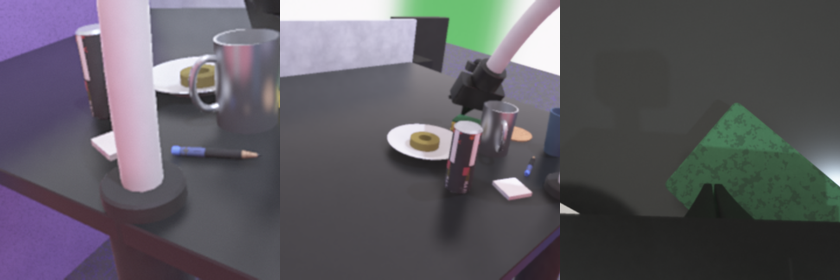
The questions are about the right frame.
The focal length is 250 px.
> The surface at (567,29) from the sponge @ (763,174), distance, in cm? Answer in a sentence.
I'd say 16.4 cm.
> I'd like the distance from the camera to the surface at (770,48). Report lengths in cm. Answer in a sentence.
The surface at (770,48) sits about 15.0 cm away.
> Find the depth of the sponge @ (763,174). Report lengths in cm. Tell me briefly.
11.9 cm.
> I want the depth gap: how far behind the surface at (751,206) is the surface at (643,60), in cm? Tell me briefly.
4.5 cm farther.
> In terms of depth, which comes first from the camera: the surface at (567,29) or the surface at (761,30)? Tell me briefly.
the surface at (761,30)
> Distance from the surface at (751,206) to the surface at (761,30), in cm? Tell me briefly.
Roughly 10.2 cm.
